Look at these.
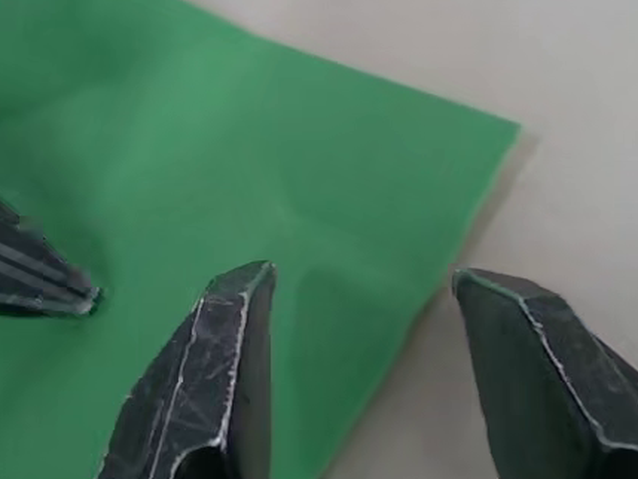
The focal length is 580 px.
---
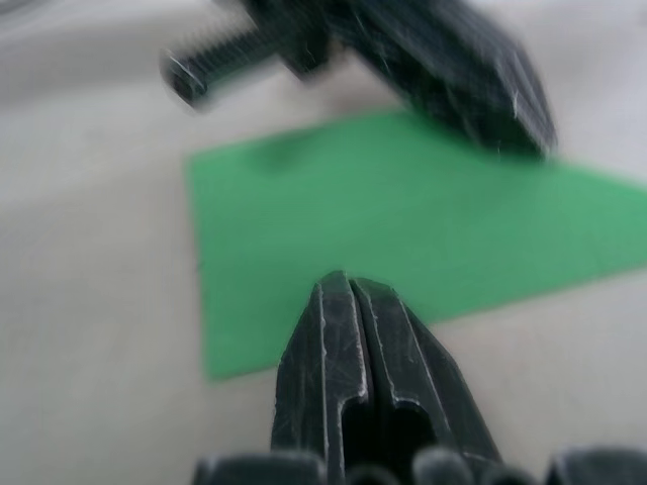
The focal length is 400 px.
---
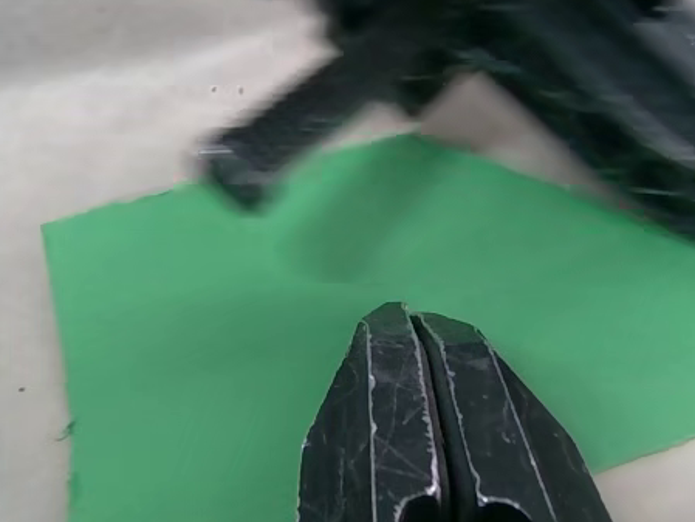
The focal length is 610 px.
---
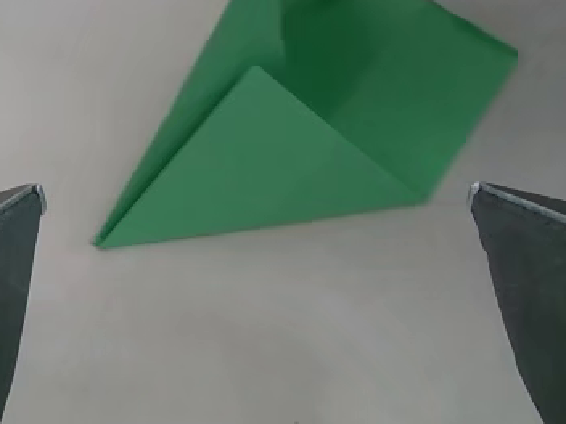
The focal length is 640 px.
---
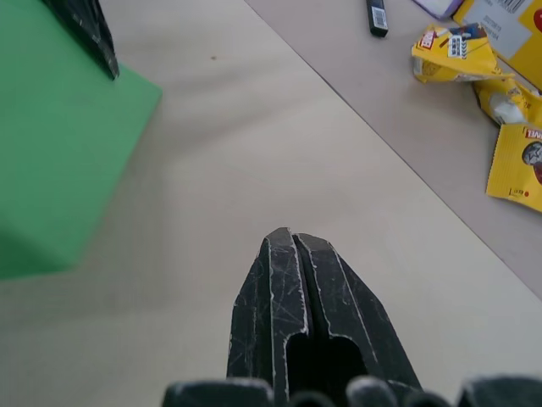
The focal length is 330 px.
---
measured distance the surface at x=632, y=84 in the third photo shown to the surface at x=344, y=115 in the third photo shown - 1.8 inches
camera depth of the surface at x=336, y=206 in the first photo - 4.7 inches
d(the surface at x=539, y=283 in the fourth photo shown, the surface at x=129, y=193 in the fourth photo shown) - 5.1 inches
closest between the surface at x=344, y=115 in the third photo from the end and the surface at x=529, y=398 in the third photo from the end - the surface at x=529, y=398 in the third photo from the end
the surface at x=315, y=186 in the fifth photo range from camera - 7.8 inches
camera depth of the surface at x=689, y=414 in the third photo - 3.6 inches
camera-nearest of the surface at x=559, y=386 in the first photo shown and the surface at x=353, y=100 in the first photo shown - the surface at x=559, y=386 in the first photo shown
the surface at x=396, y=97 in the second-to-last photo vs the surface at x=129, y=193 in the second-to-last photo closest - the surface at x=129, y=193 in the second-to-last photo
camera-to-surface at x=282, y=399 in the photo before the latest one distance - 6.8 inches
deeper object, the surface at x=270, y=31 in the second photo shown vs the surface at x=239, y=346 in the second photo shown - the surface at x=270, y=31 in the second photo shown
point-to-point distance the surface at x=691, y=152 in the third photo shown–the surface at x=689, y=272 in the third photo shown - 1.0 inches
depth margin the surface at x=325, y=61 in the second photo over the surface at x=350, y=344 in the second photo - 2.9 inches
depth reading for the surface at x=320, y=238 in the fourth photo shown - 7.7 inches
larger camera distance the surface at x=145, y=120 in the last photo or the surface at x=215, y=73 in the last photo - the surface at x=215, y=73 in the last photo
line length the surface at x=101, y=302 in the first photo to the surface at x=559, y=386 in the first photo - 4.2 inches
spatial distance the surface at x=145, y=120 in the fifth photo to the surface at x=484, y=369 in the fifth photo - 8.7 inches
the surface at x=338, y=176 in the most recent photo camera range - 8.1 inches
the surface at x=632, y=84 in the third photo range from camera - 3.6 inches
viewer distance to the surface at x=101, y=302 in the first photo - 5.4 inches
